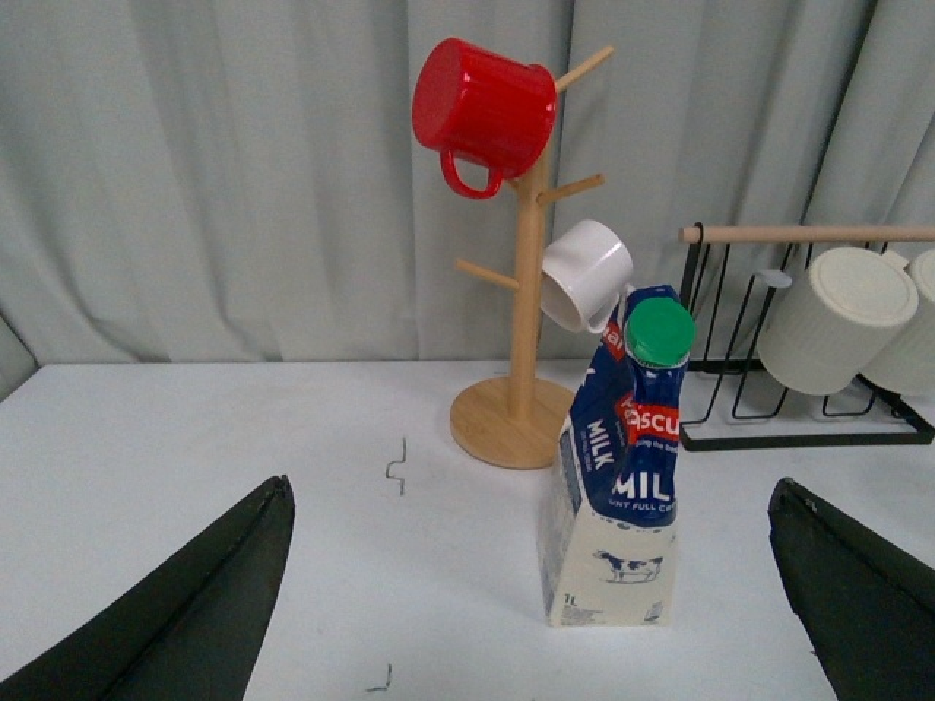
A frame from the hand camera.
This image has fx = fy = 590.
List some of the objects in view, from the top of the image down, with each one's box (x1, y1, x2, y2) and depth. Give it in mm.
1. red mug: [412, 38, 557, 199], 339 mm
2. wooden mug tree: [450, 47, 614, 469], 511 mm
3. white mug: [541, 219, 633, 333], 445 mm
4. black dish rack: [679, 222, 935, 451], 542 mm
5. white mug: [757, 247, 919, 396], 402 mm
6. white mug: [862, 248, 935, 396], 450 mm
7. milk carton: [538, 286, 694, 625], 293 mm

